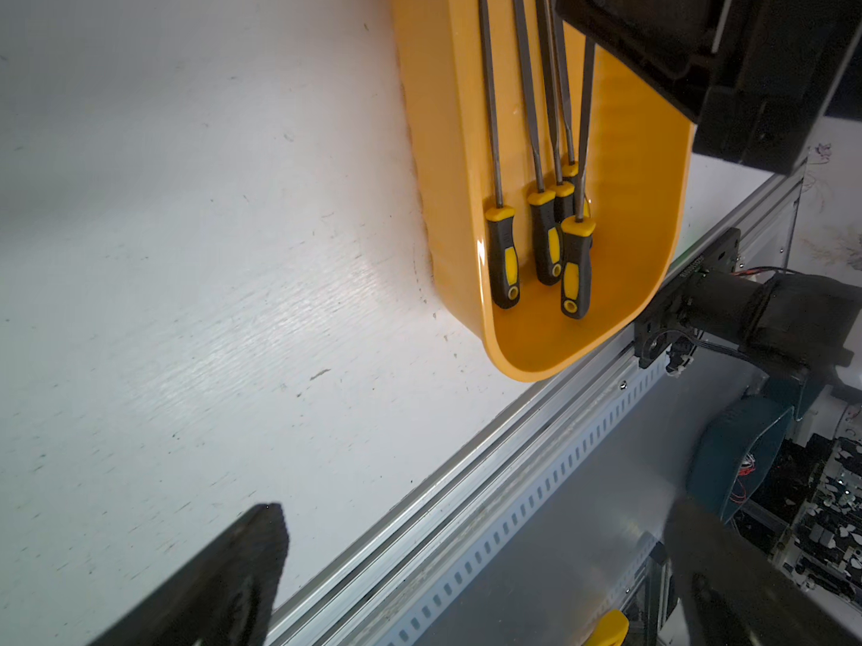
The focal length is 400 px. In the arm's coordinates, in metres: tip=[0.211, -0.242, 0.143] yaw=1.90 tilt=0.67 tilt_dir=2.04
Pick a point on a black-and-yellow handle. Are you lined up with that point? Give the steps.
Black-and-yellow handle: at (577, 231)
Where the gripper would land if lowered vertically: (308, 318)
Error right in the image ≈ 0.153 m
Error up in the image ≈ 0.024 m
Image right, in the arm's axes = (cos(yaw), sin(yaw)) = (cos(1.90), sin(1.90)) = (-0.323, 0.946)
Image up, in the arm's axes = (-sin(yaw), cos(yaw)) = (-0.946, -0.323)
Move = error right * image right + error up * image up = 0.153 * (-0.323, 0.946) + 0.024 * (-0.946, -0.323) = (-0.072, 0.137) m
New position = tip + move = (0.211, -0.242) + (-0.072, 0.137) = (0.139, -0.105) m
Distance to move = sqrt((-0.072)^2 + 0.137^2) = 0.155 m
Lined up (within 0.02 m)? 0.155 >= 0.02, so no
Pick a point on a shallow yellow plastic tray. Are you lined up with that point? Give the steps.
Shallow yellow plastic tray: at (641, 134)
Where the gripper would land if lowered vertically: (308, 318)
Error right in the image ≈ 0.210 m
Error up in the image ≈ 0.075 m
Image right, in the arm's axes = (cos(yaw), sin(yaw)) = (cos(1.90), sin(1.90)) = (-0.323, 0.946)
Image up, in the arm's axes = (-sin(yaw), cos(yaw)) = (-0.946, -0.323)
Move = error right * image right + error up * image up = 0.210 * (-0.323, 0.946) + 0.075 * (-0.946, -0.323) = (-0.139, 0.174) m
New position = tip + move = (0.211, -0.242) + (-0.139, 0.174) = (0.072, -0.068) m
Distance to move = sqrt((-0.139)^2 + 0.174^2) = 0.223 m
Lined up (within 0.02 m)? 0.223 >= 0.02, so no
